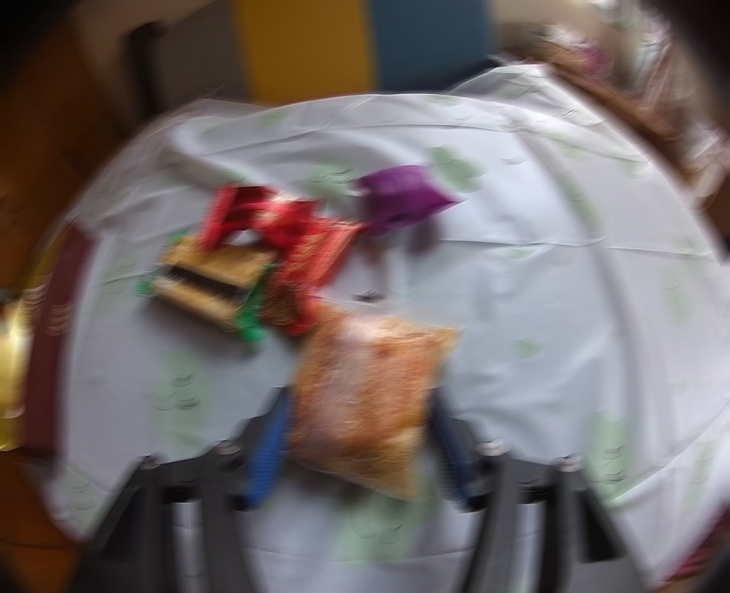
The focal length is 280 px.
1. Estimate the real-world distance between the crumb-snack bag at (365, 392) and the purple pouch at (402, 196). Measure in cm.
11 centimetres.
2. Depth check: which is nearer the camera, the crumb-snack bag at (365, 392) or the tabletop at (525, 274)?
The crumb-snack bag.
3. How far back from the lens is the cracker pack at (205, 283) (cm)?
14 centimetres.
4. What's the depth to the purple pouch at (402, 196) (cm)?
15 centimetres.
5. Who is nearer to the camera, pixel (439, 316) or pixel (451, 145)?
Pixel (439, 316).
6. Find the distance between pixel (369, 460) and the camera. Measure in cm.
10 centimetres.
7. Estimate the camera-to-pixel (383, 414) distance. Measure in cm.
10 centimetres.
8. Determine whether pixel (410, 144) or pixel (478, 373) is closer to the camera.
Pixel (478, 373).
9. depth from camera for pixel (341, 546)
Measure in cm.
9 centimetres.
